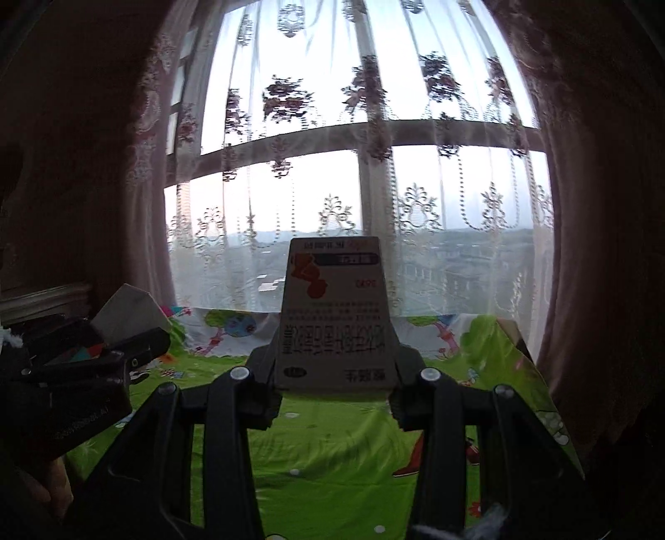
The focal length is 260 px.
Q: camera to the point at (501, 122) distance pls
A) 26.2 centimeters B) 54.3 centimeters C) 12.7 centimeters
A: B) 54.3 centimeters
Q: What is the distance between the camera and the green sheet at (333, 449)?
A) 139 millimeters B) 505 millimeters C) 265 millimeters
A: C) 265 millimeters
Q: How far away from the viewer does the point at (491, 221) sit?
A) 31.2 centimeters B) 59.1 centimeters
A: B) 59.1 centimeters
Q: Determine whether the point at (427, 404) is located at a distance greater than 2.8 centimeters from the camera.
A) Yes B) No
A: A) Yes
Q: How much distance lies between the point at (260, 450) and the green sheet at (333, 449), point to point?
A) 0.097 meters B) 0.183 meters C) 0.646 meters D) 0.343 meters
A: A) 0.097 meters
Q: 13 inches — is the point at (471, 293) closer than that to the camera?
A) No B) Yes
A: A) No
